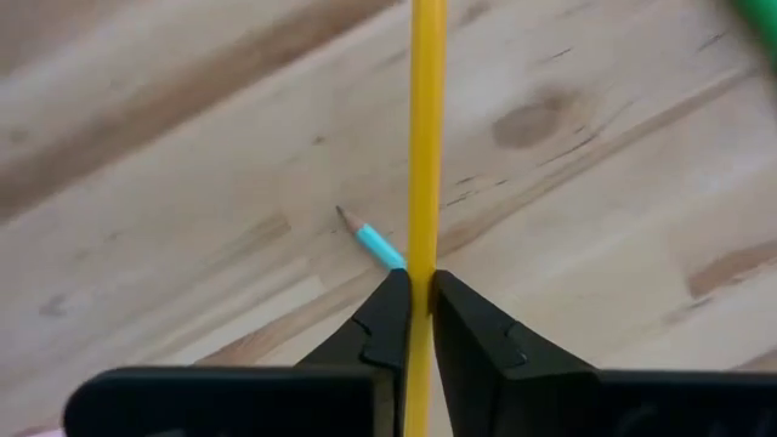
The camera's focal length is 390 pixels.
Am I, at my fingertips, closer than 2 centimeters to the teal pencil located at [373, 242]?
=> No.
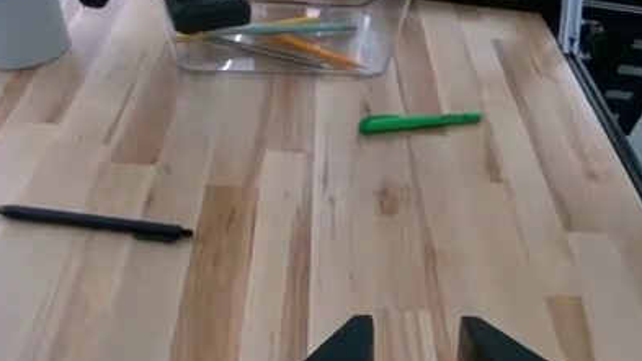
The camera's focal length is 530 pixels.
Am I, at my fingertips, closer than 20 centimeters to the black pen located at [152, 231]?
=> No.
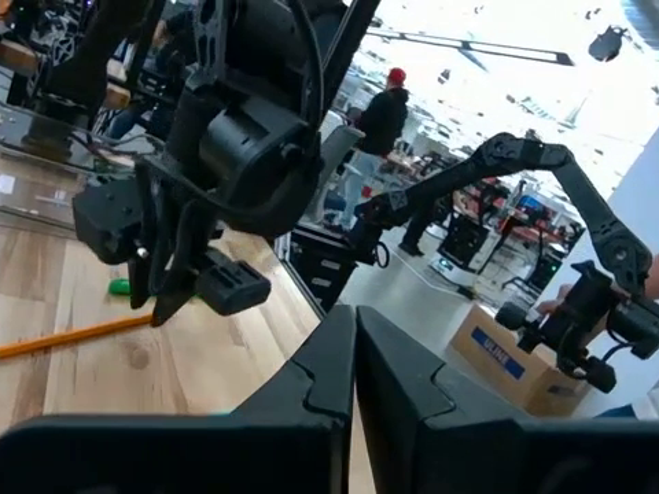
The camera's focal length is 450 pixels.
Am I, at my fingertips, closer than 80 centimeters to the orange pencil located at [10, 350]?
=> Yes.
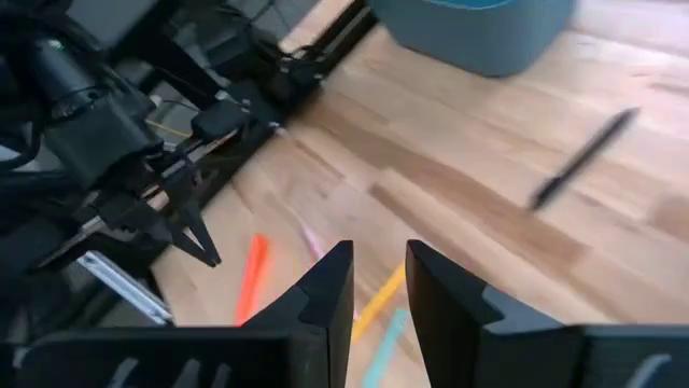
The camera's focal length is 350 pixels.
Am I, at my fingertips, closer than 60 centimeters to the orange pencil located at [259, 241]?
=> Yes.
